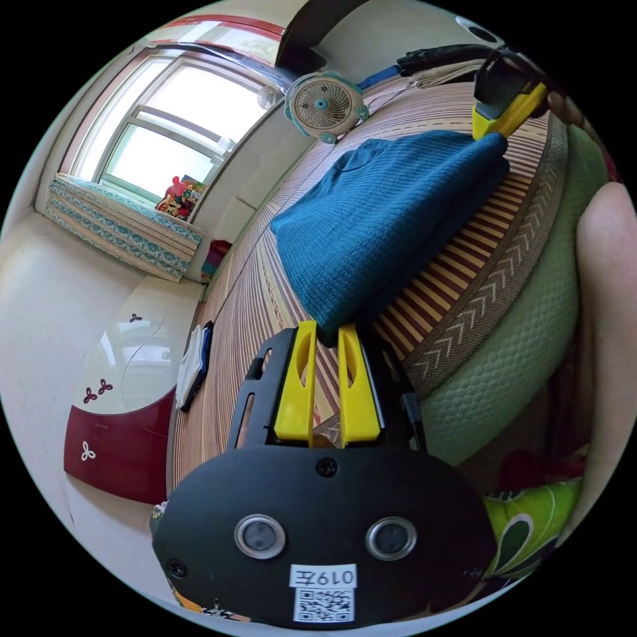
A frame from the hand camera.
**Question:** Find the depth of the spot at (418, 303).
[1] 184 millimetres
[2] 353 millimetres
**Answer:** [1] 184 millimetres

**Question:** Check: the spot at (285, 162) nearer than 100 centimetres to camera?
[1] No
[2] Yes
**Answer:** [1] No

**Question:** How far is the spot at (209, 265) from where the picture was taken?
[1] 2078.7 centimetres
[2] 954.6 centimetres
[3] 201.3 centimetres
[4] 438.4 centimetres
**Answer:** [3] 201.3 centimetres

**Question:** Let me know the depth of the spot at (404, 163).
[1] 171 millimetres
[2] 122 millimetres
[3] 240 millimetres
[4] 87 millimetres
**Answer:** [1] 171 millimetres

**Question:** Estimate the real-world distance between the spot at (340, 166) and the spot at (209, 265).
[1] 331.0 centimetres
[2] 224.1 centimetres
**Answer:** [2] 224.1 centimetres

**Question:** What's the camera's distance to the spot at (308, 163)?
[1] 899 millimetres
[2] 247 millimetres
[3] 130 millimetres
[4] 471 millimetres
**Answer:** [1] 899 millimetres

